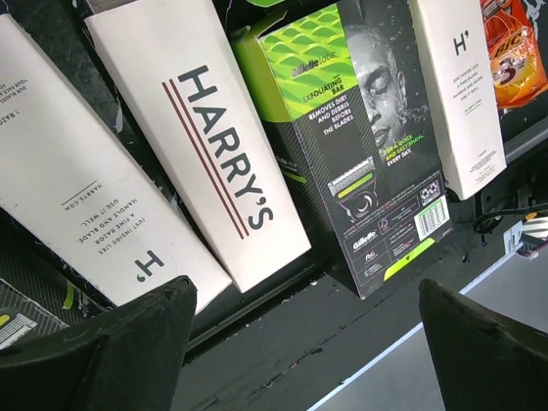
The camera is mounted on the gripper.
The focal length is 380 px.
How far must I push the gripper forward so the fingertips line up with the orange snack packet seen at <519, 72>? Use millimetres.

241 millimetres

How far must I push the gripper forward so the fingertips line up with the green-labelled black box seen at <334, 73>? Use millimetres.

122 millimetres

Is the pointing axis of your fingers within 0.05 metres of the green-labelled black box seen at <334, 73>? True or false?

true

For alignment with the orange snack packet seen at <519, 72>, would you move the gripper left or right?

right

